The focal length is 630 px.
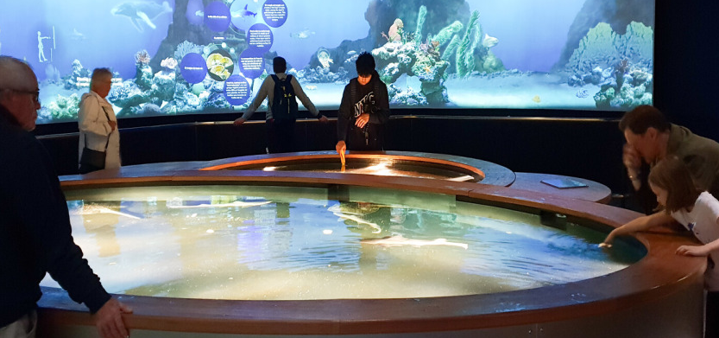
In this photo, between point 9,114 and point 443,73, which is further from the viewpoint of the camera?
point 443,73

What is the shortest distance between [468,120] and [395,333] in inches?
284

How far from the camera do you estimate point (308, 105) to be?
7400mm

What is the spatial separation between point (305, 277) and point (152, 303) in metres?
0.94

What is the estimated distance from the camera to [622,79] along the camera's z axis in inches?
320

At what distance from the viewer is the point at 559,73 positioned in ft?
30.1

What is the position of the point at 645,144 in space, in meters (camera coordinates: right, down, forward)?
(1.11, -0.09, 2.46)

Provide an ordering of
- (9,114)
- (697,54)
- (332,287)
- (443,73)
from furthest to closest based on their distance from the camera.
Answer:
(443,73)
(697,54)
(332,287)
(9,114)

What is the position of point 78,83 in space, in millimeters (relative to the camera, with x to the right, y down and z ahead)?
(-4056, -1235, 9074)

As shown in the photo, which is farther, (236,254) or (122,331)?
(236,254)

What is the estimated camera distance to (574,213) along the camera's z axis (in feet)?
9.95

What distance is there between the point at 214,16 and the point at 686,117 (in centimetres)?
735

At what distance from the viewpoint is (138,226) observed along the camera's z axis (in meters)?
3.53

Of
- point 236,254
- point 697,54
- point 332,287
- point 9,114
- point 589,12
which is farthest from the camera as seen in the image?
point 589,12

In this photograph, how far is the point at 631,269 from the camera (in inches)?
82.2

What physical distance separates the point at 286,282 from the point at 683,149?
1672mm

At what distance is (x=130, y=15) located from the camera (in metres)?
9.96

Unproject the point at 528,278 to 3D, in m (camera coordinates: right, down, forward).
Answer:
(0.68, 0.44, 2.53)

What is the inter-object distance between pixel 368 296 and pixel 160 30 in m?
9.03

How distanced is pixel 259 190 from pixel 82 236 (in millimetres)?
1299

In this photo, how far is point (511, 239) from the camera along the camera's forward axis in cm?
308

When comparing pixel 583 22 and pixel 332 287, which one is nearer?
pixel 332 287

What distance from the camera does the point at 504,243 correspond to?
3038 millimetres
